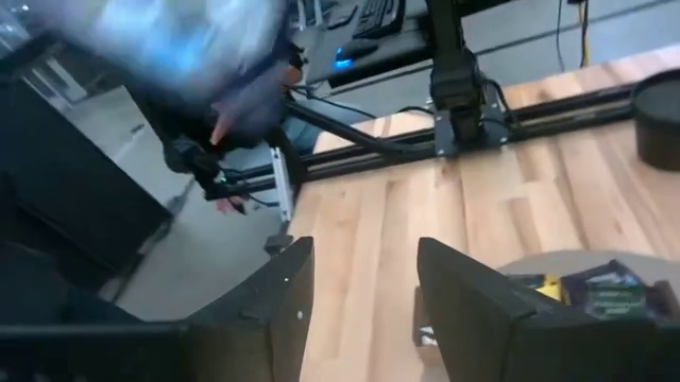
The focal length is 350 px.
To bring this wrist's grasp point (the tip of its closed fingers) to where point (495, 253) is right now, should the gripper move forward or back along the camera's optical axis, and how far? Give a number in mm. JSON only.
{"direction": "forward", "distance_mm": 372}

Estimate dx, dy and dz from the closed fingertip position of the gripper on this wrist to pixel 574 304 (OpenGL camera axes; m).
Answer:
(0.234, -0.096, -0.242)

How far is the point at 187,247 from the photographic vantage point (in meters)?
2.215

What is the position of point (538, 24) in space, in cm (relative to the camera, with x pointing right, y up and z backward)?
(145.3, 121.9, -246.3)

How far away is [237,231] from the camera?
211.9 centimetres

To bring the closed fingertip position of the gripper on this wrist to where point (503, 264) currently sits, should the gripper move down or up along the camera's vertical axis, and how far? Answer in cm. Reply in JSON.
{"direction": "down", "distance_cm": 7.9}

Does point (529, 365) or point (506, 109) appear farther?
point (506, 109)

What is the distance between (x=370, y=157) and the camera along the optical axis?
2.376 feet

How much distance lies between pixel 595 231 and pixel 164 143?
2.693ft

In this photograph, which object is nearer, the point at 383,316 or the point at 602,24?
the point at 383,316

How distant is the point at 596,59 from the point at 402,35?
169.7 cm

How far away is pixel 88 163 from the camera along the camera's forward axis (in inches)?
81.74

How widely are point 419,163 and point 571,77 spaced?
1.122 feet

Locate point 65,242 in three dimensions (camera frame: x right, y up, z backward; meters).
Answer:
(-1.569, -0.284, -1.968)

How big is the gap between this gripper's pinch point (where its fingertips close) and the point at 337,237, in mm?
518

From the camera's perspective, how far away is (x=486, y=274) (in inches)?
3.06

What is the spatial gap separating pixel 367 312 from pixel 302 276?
1.465 feet

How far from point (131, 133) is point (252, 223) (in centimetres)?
263.0

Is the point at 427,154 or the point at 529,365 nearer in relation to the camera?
the point at 529,365

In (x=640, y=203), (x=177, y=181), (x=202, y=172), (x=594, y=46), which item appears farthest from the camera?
(x=177, y=181)

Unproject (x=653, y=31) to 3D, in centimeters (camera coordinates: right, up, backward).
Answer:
(181.3, 92.8, -195.5)

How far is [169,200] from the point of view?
2756mm

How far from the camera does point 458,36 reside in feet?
1.694

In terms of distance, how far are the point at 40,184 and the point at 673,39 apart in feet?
11.517

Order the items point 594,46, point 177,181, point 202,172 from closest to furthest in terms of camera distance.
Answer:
point 202,172
point 594,46
point 177,181

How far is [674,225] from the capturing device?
0.414m

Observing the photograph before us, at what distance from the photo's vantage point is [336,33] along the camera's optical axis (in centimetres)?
111.1
